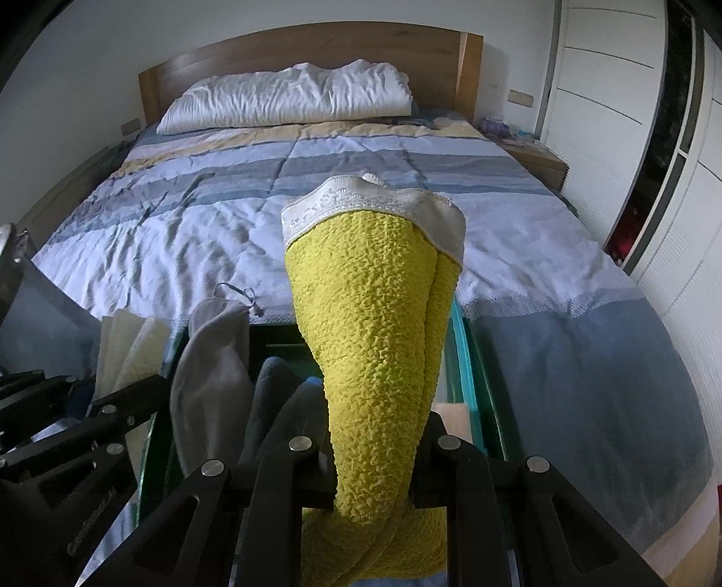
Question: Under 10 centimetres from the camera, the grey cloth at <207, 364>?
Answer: nope

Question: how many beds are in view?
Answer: There is one bed.

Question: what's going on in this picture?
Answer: A black gripper holds up a folded yellow cloth with a white edge, above a green bin of other cloth items on a striped bed.

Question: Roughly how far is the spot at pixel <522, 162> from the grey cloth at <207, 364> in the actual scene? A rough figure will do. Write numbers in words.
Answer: one hundred fifty-five centimetres

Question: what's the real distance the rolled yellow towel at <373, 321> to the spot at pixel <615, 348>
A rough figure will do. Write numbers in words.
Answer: thirty-eight centimetres

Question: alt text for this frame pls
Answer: Yellow cloth held in a black gripper in front of a bed with striped bedding.

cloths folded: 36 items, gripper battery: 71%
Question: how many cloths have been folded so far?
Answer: 36 items have been folded.

